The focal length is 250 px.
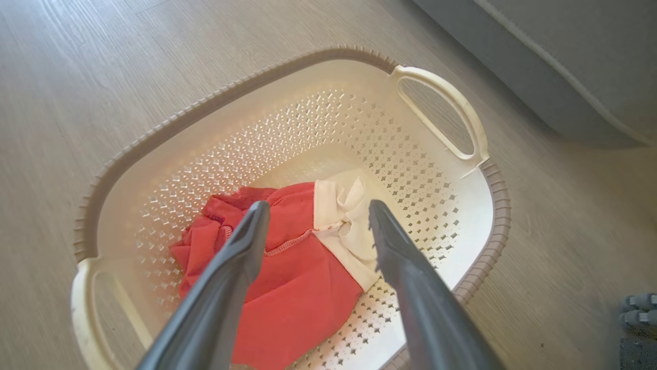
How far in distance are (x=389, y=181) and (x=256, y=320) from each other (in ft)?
0.719

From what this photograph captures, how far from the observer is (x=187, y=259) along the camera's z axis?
0.237 metres

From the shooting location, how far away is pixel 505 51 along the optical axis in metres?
0.358

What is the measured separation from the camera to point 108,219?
182mm

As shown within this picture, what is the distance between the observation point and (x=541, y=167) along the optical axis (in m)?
0.404

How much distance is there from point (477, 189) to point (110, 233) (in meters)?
0.295

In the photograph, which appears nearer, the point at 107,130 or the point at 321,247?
the point at 321,247

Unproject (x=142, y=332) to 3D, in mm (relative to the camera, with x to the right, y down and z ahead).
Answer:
(-122, 104, 163)

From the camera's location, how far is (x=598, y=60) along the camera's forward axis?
0.272 m

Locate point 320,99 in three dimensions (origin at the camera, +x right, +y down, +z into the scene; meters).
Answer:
(-0.006, -0.084, 0.271)

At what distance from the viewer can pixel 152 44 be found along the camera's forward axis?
0.401 metres

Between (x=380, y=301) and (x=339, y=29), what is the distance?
17.46 inches

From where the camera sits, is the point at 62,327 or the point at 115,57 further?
the point at 115,57

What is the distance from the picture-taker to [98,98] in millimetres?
362

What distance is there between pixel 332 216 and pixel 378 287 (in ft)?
0.288

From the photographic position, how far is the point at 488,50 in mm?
383

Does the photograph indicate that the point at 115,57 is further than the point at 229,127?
Yes

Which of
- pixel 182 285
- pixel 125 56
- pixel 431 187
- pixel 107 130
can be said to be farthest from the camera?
pixel 125 56

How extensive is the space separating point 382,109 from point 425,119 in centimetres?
4.9

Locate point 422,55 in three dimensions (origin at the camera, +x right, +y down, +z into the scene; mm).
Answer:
(175, -224, 454)

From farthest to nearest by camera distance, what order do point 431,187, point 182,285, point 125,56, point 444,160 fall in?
point 125,56 > point 431,187 > point 444,160 > point 182,285

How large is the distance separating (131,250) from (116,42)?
1.284 ft

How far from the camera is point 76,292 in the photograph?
145 mm
